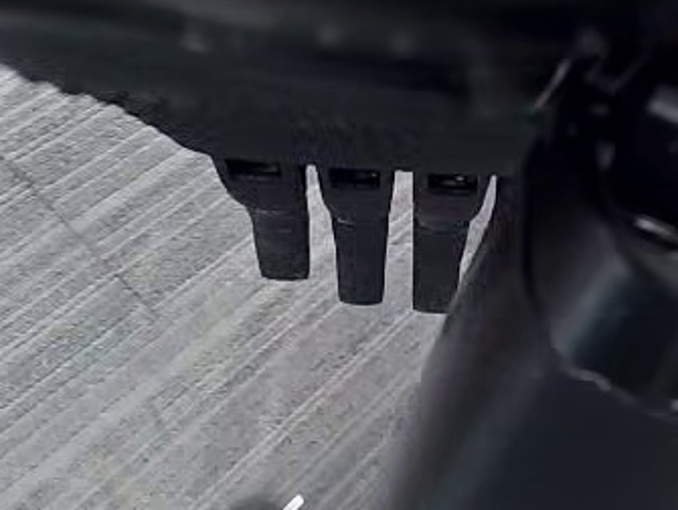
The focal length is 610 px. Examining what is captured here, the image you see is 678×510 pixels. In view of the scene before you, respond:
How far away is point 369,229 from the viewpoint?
148mm

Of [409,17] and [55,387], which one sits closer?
[409,17]

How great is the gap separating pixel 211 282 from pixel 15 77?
30.8cm

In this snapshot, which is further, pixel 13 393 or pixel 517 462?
pixel 13 393

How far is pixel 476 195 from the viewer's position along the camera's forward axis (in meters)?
0.11

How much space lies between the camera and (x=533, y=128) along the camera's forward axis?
0.06m

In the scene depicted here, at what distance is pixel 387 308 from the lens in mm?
671

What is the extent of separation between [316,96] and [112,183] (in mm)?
686

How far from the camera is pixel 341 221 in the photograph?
0.14 m

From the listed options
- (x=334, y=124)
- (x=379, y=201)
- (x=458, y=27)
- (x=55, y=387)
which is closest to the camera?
(x=458, y=27)

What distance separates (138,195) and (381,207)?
614mm

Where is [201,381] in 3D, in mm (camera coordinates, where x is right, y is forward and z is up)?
(-134, 635, -127)

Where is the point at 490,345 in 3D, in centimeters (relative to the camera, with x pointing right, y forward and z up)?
(1.5, 6.0, -0.9)

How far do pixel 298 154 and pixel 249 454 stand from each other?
56.8 cm

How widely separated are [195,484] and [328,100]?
23.66 inches

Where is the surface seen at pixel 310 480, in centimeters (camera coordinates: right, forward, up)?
(-2.8, 60.5, -22.3)

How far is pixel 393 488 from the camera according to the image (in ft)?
0.25

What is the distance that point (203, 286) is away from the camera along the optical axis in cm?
67.0

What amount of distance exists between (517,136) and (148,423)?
61.1 centimetres

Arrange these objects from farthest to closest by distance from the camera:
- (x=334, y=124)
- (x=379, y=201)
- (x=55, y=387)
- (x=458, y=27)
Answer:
(x=55, y=387), (x=379, y=201), (x=334, y=124), (x=458, y=27)

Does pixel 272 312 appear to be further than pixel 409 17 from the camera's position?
Yes

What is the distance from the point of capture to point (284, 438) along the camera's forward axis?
0.62 metres

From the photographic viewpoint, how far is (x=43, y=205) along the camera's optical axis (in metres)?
0.70
